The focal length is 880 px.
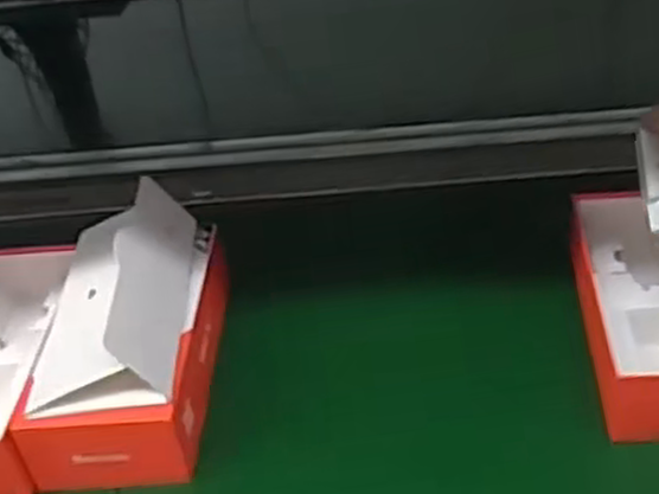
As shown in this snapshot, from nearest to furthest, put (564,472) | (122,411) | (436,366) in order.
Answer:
(122,411), (564,472), (436,366)

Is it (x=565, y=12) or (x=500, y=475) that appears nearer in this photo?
(x=500, y=475)

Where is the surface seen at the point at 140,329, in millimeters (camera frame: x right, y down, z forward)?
(-105, 46, 502)

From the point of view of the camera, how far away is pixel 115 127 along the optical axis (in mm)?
1296

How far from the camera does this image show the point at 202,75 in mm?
1418

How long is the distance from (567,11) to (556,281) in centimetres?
67.4

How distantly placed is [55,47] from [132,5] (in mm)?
132

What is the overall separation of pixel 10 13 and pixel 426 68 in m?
0.555

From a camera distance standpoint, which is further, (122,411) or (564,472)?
(564,472)

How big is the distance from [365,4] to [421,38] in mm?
90

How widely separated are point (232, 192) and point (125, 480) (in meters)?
0.315

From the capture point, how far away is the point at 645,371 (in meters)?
0.483

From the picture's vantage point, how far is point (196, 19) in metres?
1.365

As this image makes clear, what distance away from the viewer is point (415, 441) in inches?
22.99

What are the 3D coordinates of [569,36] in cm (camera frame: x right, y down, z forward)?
(33.5, -29.4, 120.8)

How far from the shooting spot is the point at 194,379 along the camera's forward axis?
537 millimetres

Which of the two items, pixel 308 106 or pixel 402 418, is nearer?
pixel 402 418

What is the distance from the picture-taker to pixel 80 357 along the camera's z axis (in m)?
0.523

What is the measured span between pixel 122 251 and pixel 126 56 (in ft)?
2.690

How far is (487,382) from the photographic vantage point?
596 millimetres

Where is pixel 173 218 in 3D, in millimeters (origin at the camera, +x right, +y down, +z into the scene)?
(-103, -19, 593)

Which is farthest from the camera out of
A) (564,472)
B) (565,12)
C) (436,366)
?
(565,12)

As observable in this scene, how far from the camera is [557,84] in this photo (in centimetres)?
120.0
